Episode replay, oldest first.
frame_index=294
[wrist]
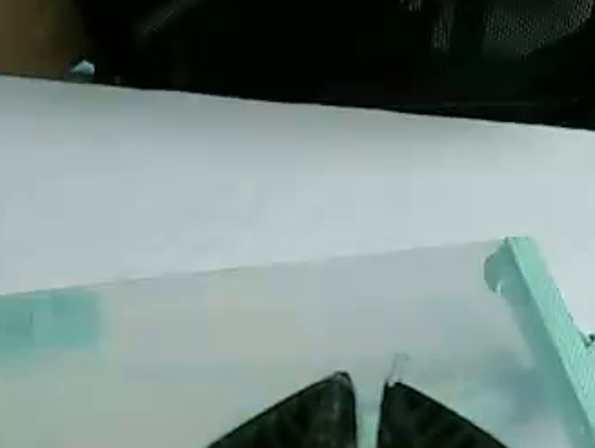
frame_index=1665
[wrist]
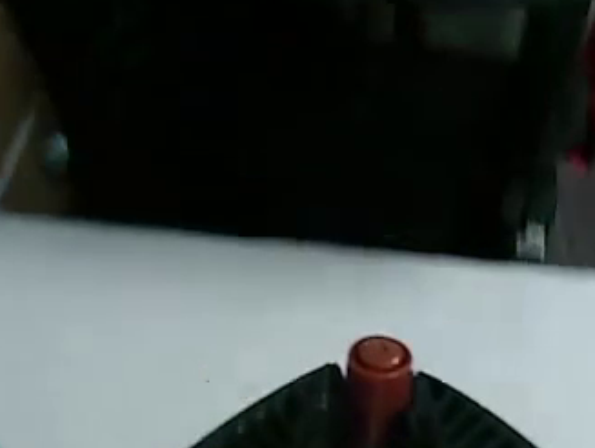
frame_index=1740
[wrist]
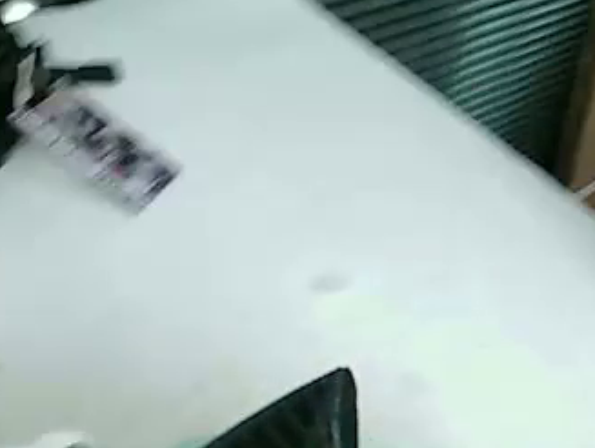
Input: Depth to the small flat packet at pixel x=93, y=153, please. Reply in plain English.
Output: Relative to the camera, the small flat packet at pixel x=93, y=153 sits at a depth of 23.0 inches.
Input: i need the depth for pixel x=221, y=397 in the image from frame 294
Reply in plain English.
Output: Looking through the camera, pixel x=221, y=397 in the image from frame 294 is about 11.7 inches away.
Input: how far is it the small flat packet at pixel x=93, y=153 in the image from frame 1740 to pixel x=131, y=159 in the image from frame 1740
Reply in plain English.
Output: In the real scene, the small flat packet at pixel x=93, y=153 in the image from frame 1740 and pixel x=131, y=159 in the image from frame 1740 are separated by 1.0 inches, point to point.
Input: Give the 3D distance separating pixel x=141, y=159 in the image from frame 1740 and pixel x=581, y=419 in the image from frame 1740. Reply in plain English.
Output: A string stretched from pixel x=141, y=159 in the image from frame 1740 to pixel x=581, y=419 in the image from frame 1740 would measure 13.6 inches.
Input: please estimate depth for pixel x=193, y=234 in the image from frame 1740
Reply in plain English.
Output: The range from the camera to pixel x=193, y=234 in the image from frame 1740 is 22.4 inches.
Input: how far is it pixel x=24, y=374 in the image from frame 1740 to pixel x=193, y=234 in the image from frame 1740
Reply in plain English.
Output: Taking depth into account, pixel x=24, y=374 in the image from frame 1740 and pixel x=193, y=234 in the image from frame 1740 are 5.7 inches apart.
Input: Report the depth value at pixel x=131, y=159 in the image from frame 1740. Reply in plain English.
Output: Measured from the camera, pixel x=131, y=159 in the image from frame 1740 is 23.5 inches away.
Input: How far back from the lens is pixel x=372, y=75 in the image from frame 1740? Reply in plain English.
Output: Along the camera's viewing axis, pixel x=372, y=75 in the image from frame 1740 is 29.1 inches out.
